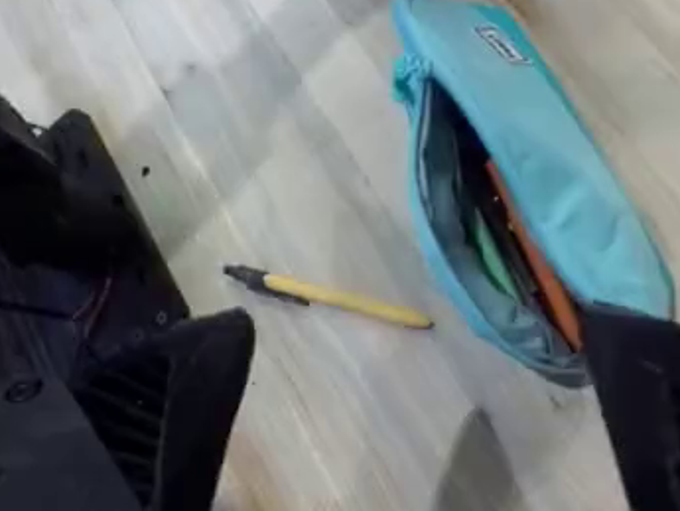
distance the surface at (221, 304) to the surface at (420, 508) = 18.6 cm.
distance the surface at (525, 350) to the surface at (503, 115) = 11.3 cm.
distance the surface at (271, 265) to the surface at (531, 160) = 20.6 cm.
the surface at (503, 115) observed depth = 34.3 cm.
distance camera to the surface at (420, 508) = 40.3 cm.
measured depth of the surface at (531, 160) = 33.3 cm.
